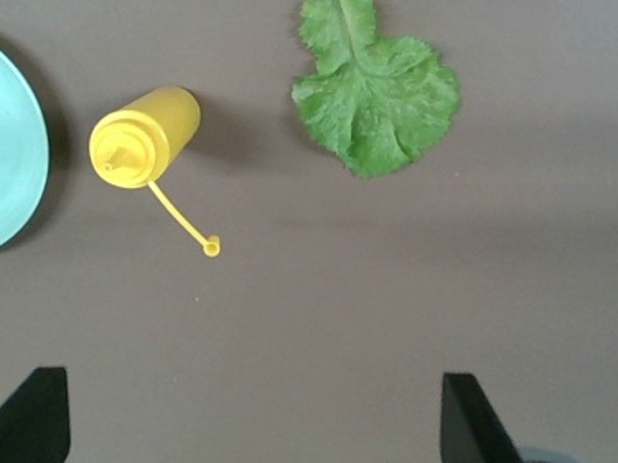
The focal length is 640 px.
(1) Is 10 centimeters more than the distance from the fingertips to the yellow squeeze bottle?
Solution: No.
